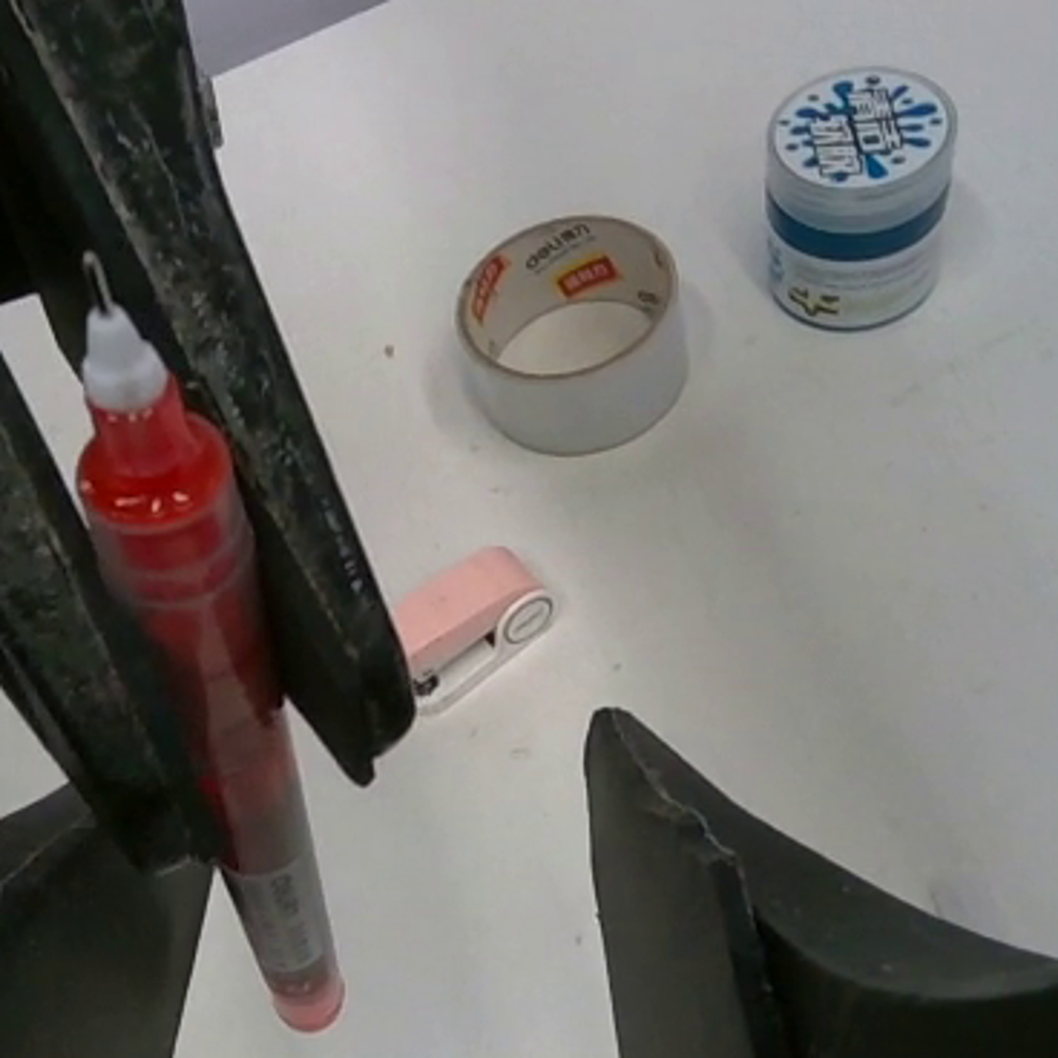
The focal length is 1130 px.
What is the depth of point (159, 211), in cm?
7.5
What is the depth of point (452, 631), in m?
0.378
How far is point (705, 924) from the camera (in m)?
0.083
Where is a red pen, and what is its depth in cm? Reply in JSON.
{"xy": [159, 498], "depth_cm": 6.7}
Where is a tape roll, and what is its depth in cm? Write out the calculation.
Location: (570, 311)
Edges: (558, 219), (584, 454)
Size in the image = √((584 − 558)² + (454 − 219)²) = 236 px
True size ≈ 9.6 cm
Distance from the camera = focal length × true size / size in the image = 1130 × 9.6 / 236 = 46.0 cm
